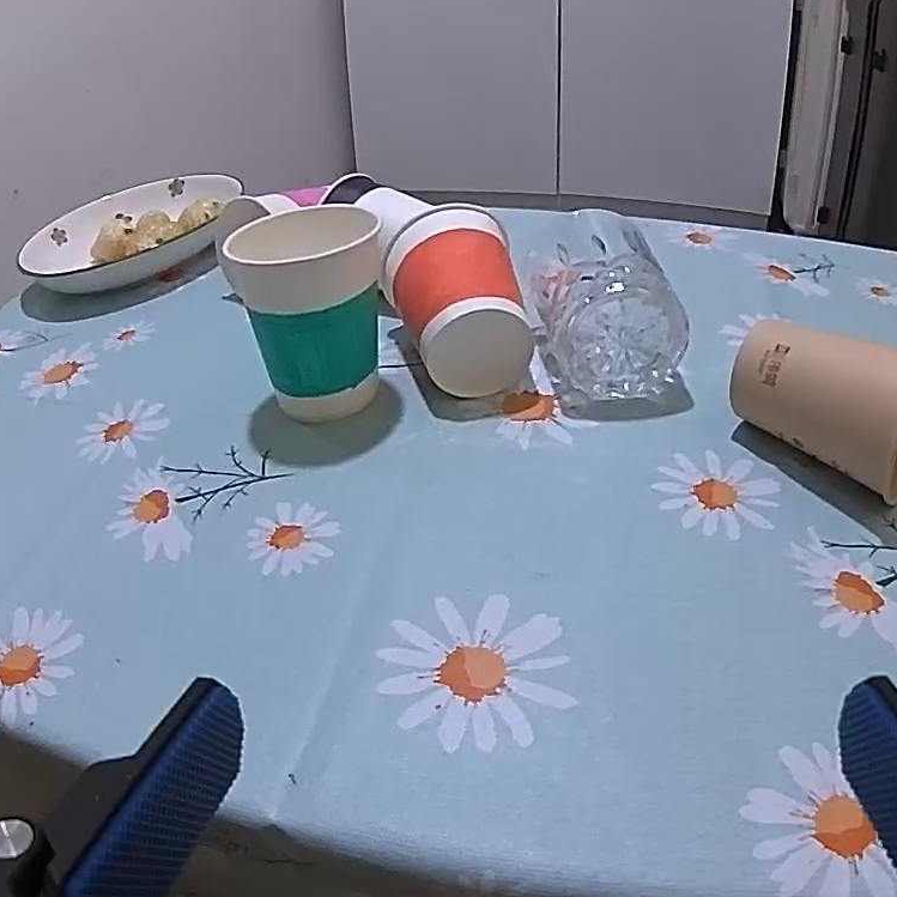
need width of the orange cup located at (453,286)
(in inches) Digits only.
Answer: 2.4
I'd like to know which is nearer the camera: the teal-sleeved cup located at (305,271) or the orange cup located at (453,286).
Answer: teal-sleeved cup
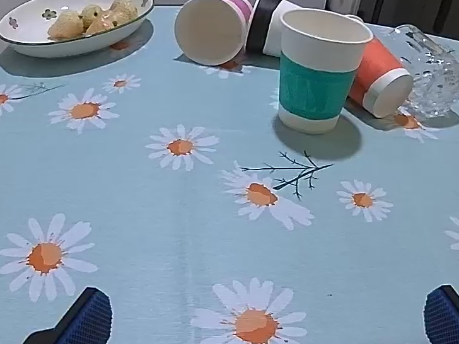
need width of the teal-banded cup located at (323,45)
(in inches) Digits only.
Answer: 2.4
I'd like to know which is nearer the camera: the teal-banded cup located at (323,45) or the pink cup located at (210,24).
Answer: teal-banded cup
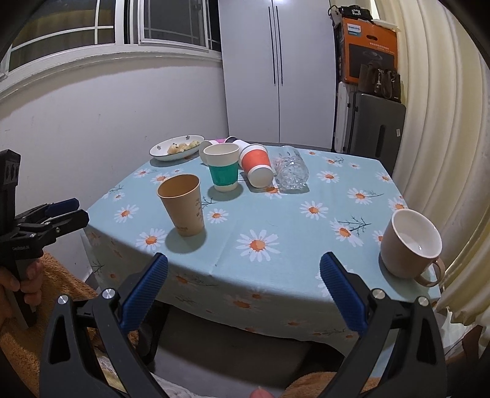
need width of the brown paper cup located at (184,203)
(in inches) Digits only.
Answer: 2.2
I'd like to know which is nearer the camera: the brown paper cup located at (184,203) or the small white bowl located at (162,148).
Answer: brown paper cup
